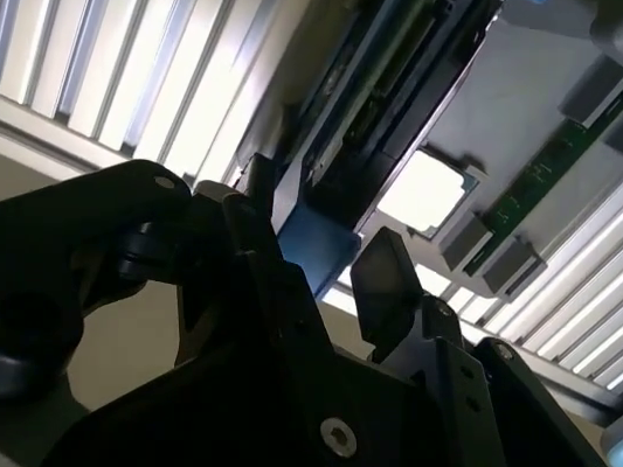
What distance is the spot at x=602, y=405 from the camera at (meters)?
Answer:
The camera is 0.403 meters from the spot at x=602, y=405.
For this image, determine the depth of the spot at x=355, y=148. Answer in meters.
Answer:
0.122 meters.
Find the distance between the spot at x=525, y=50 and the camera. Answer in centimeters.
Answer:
It's about 24.7 centimeters away.
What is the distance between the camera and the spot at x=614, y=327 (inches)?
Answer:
The depth is 14.0 inches.
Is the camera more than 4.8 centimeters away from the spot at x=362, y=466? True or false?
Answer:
true
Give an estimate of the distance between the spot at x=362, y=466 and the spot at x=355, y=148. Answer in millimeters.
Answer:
About 80 millimeters, straight-line.
